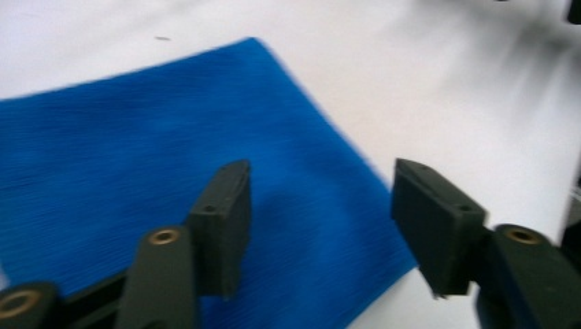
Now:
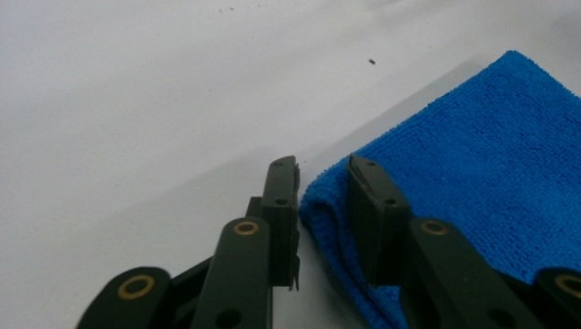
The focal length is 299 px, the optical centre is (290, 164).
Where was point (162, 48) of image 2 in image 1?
out of view
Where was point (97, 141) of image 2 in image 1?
out of view
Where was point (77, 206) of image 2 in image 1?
out of view
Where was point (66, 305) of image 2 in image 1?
out of view
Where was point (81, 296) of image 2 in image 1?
out of view
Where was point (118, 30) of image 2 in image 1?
out of view
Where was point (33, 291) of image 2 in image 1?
out of view
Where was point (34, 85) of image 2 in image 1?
out of view
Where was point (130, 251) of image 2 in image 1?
out of view
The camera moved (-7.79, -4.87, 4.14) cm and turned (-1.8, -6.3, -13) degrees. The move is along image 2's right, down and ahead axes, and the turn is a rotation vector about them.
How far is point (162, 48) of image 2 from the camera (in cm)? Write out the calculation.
Same point in image 1: out of view, so can't triangulate
Estimated depth: about 14.0 cm
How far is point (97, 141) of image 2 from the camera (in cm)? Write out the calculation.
Same point in image 1: out of view, so can't triangulate
Estimated depth: about 11.7 cm
